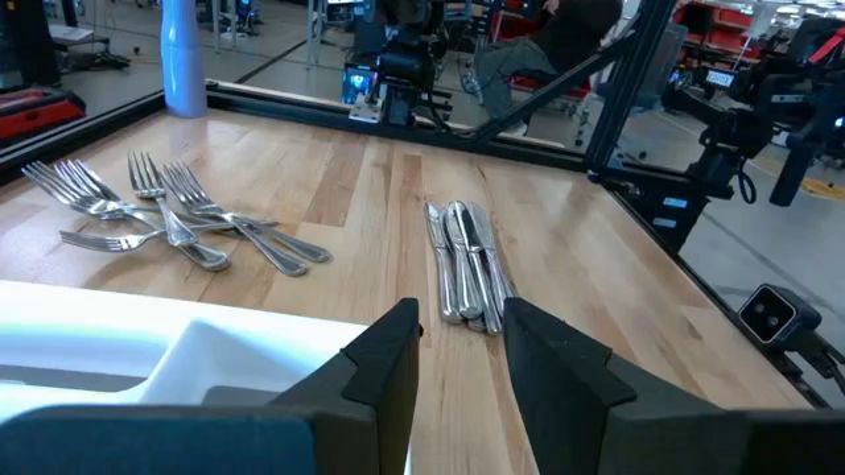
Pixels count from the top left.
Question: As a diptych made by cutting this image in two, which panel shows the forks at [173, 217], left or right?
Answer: left

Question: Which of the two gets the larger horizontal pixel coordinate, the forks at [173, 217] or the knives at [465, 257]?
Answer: the knives

